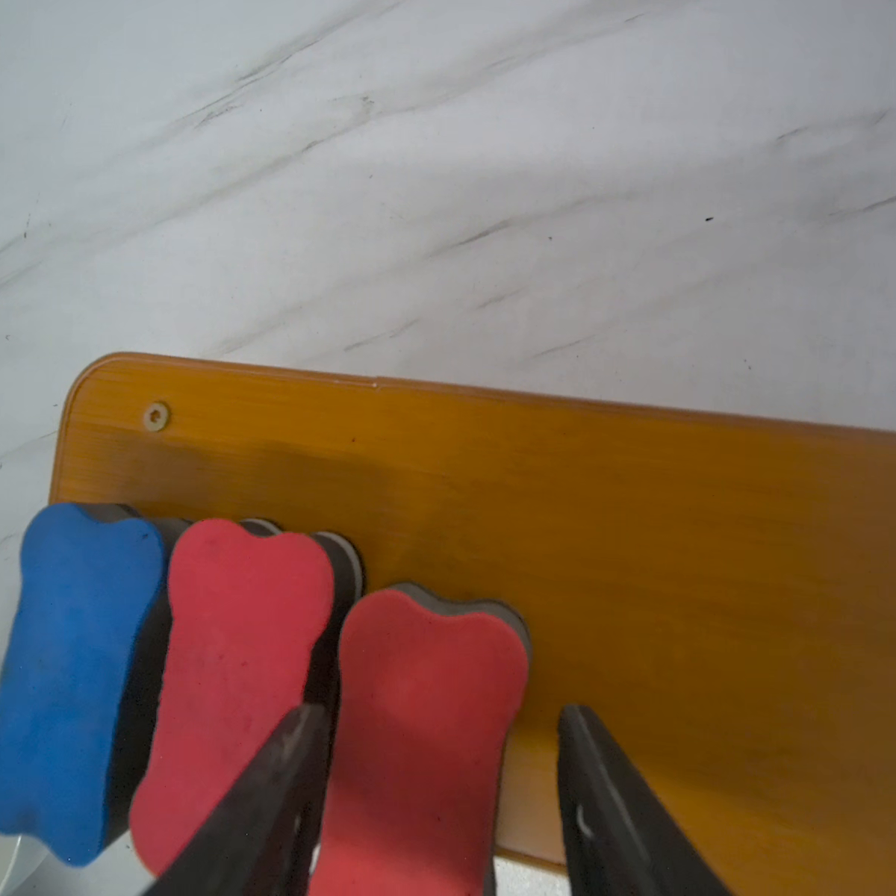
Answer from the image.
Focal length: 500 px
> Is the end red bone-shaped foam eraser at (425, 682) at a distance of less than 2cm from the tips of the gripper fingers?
yes
